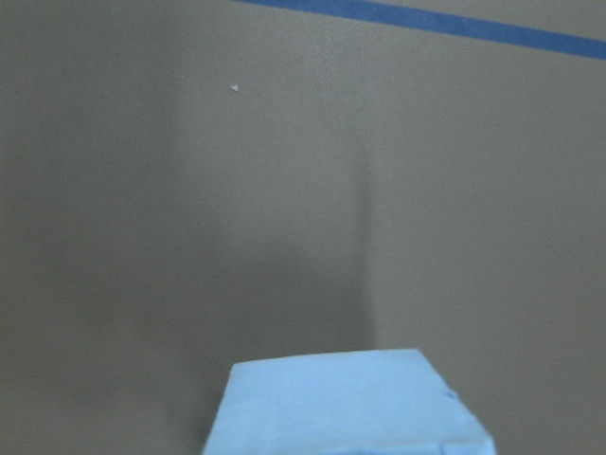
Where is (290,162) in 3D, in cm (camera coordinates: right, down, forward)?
(-0.6, -3.0, 19.5)

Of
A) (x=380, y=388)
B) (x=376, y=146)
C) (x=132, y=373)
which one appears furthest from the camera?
(x=376, y=146)

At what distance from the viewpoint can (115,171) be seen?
7.21 inches

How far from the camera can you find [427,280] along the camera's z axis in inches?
7.97

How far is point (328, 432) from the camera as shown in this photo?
107 millimetres

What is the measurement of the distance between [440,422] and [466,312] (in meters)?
0.10

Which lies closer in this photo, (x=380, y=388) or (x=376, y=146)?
(x=380, y=388)

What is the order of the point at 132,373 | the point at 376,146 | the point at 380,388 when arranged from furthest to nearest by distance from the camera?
1. the point at 376,146
2. the point at 132,373
3. the point at 380,388

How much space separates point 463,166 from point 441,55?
5.4 cm

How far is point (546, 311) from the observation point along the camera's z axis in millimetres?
211

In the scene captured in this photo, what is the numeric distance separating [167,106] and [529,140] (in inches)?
6.78

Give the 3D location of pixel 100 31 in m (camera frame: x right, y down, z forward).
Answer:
(-0.086, -0.084, 0.186)

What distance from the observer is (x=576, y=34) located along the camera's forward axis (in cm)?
22.4

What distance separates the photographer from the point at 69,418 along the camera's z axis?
0.17 meters

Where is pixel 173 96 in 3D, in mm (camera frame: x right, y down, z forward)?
(-56, -57, 189)

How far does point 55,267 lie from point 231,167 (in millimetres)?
82

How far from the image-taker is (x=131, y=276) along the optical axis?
18.2cm

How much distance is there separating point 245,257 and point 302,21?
11.0cm

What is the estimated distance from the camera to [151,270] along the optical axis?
0.18 meters

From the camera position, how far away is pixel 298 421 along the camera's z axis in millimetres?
113

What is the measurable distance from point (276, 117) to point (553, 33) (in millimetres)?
150

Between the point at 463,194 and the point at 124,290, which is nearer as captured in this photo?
the point at 124,290

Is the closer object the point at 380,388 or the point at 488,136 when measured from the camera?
the point at 380,388
